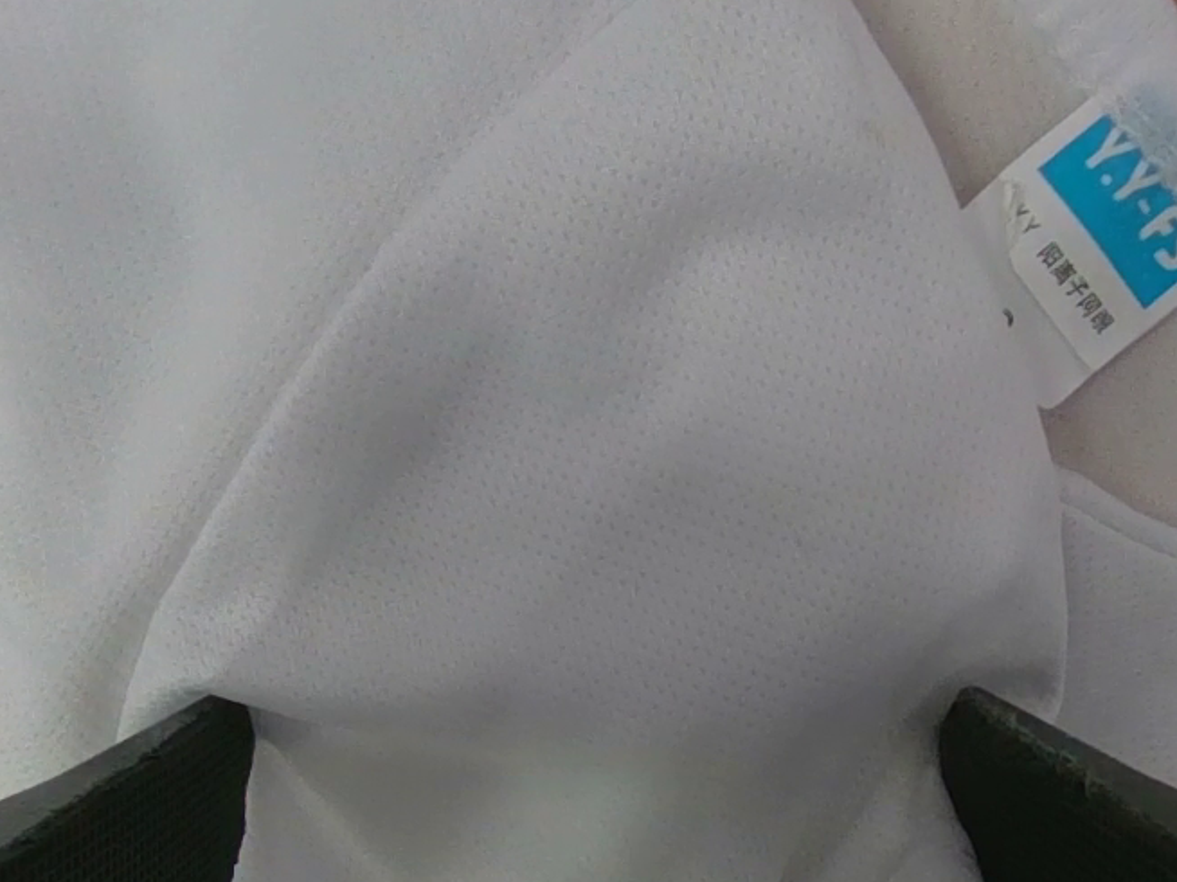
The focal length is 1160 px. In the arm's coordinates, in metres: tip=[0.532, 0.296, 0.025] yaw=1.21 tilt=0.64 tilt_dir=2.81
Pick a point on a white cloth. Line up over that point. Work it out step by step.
White cloth: at (339, 346)
Spot straight below the gripper: (603, 689)
Error right in the image ≈ -0.028 m
Error up in the image ≈ 0.045 m
Image right, in the arm's axes = (cos(yaw), sin(yaw)) = (cos(1.21), sin(1.21)) = (0.353, 0.936)
Image up, in the arm's axes = (-sin(yaw), cos(yaw)) = (-0.936, 0.353)
Move = error right × image right + error up × image up = -0.028 × (0.353, 0.936) + 0.045 × (-0.936, 0.353) = (-0.052, -0.010) m
Goal = tip + move = (0.532, 0.296) + (-0.052, -0.010) = (0.480, 0.286) m
Distance to move = √((-0.052)² + (-0.010)²) = 0.053 m
Lined up already (within 0.02 m)? 0.053 ≥ 0.02, so no
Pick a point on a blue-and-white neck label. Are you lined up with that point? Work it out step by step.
Blue-and-white neck label: at (1082, 220)
Spot straight below the gripper: (603, 689)
Error right in the image ≈ 0.055 m
Error up in the image ≈ 0.057 m
Image right, in the arm's axes = (cos(yaw), sin(yaw)) = (cos(1.21), sin(1.21)) = (0.353, 0.936)
Image up, in the arm's axes = (-sin(yaw), cos(yaw)) = (-0.936, 0.353)
Move = error right × image right + error up × image up = 0.055 × (0.353, 0.936) + 0.057 × (-0.936, 0.353) = (-0.034, 0.072) m
Goal = tip + move = (0.532, 0.296) + (-0.034, 0.072) = (0.498, 0.368) m
Distance to move = √((-0.034)² + 0.072²) = 0.080 m
Lined up (within 0.02 m)? 0.080 ≥ 0.02, so no
